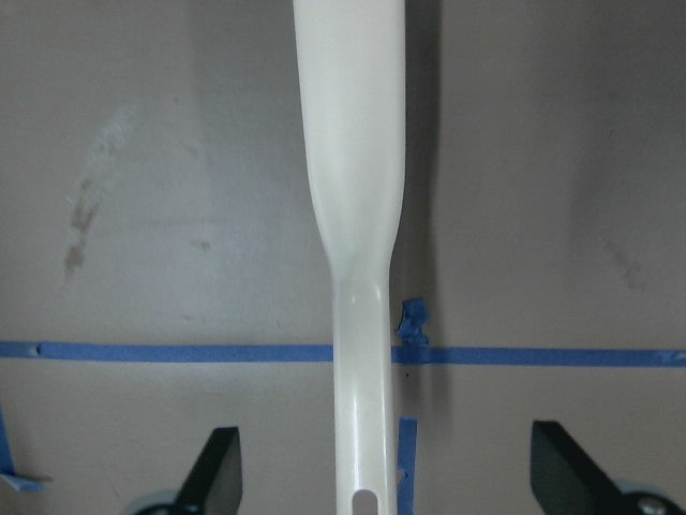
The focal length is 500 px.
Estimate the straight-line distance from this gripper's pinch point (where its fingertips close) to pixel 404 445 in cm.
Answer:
13.6

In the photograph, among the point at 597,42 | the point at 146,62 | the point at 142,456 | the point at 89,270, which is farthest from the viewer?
the point at 142,456

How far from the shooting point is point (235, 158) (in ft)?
0.86

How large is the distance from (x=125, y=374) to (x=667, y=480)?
32.0 cm

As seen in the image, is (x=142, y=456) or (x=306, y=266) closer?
(x=306, y=266)

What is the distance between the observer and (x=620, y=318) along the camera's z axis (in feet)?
0.87

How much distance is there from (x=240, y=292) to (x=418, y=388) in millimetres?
113

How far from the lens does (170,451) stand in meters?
0.30

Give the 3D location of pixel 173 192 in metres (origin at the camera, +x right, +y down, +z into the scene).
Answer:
(-0.092, -0.036, 0.268)

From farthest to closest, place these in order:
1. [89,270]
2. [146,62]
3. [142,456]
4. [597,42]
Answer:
[142,456] → [89,270] → [146,62] → [597,42]

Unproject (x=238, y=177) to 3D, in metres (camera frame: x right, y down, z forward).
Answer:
(-0.056, -0.043, 0.264)

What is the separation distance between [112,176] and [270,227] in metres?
0.09

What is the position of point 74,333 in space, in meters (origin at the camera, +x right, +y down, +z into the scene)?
(-0.158, 0.043, 0.290)

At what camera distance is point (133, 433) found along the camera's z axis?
301 mm

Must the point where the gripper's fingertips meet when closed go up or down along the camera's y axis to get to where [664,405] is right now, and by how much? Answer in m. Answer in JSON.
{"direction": "down", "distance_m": 0.022}

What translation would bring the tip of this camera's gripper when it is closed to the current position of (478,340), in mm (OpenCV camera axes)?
(61, -13, 111)

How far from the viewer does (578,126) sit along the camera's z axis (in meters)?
0.24

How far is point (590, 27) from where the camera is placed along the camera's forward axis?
23.2 centimetres

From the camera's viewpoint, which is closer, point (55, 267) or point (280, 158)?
point (280, 158)

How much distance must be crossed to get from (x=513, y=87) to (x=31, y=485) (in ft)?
1.20

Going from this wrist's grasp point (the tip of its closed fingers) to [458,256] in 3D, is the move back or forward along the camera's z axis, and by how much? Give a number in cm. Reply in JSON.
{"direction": "forward", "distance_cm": 10.1}

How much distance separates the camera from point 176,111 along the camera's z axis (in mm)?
259

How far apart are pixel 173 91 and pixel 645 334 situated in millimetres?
280

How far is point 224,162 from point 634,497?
225 mm

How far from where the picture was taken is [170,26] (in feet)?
0.82

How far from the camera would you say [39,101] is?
0.859ft
